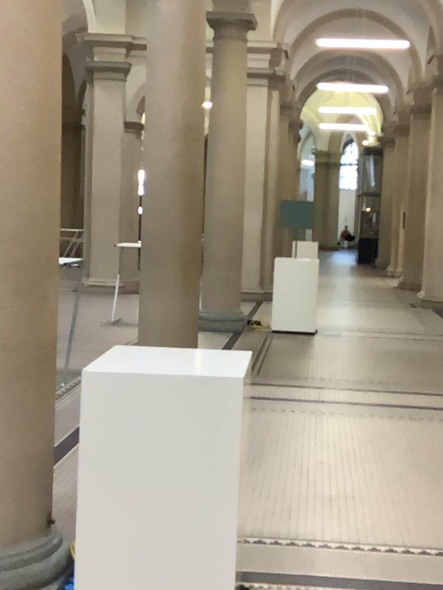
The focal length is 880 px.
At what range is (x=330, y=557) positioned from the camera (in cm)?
409

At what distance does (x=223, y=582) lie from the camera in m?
3.28

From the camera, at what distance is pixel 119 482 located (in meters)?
3.32

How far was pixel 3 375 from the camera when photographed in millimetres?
3393

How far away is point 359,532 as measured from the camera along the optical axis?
4406 mm

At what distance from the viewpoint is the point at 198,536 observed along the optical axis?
329 centimetres

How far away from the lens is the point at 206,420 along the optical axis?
3.27m

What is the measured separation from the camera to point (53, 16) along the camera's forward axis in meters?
3.40

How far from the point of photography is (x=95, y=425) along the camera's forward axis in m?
3.33
